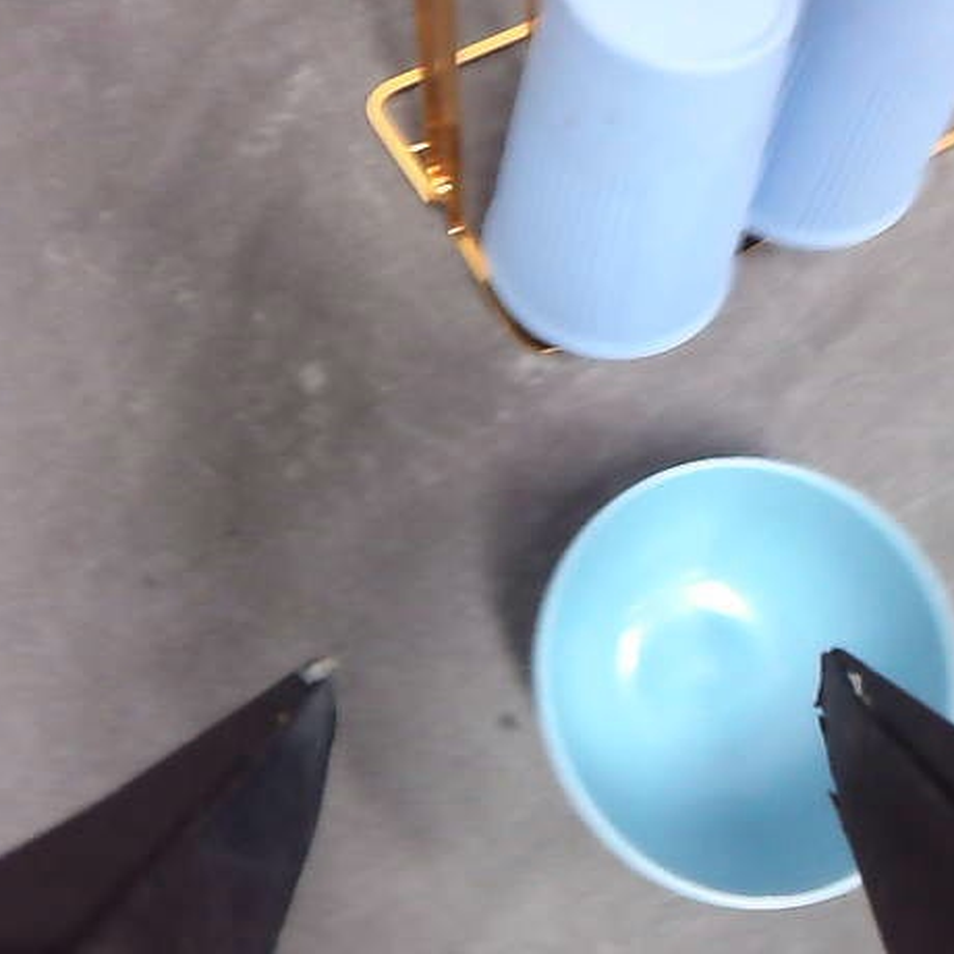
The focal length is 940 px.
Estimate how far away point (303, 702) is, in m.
0.110
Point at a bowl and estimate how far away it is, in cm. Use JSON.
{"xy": [699, 600], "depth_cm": 31.8}
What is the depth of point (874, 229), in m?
0.328
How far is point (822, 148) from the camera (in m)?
0.291
